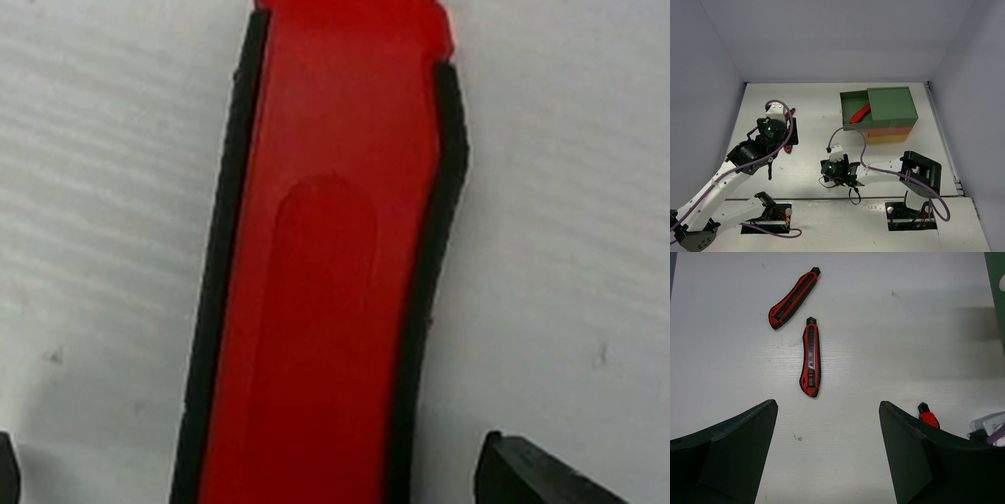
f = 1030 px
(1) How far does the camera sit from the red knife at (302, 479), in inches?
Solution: 5.1
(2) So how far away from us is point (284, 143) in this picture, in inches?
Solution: 5.1
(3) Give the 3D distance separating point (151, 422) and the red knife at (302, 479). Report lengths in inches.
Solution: 1.2
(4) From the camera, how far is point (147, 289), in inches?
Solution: 5.8
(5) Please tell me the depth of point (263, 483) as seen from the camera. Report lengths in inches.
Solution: 5.1
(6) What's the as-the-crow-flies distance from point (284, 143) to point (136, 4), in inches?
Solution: 1.4
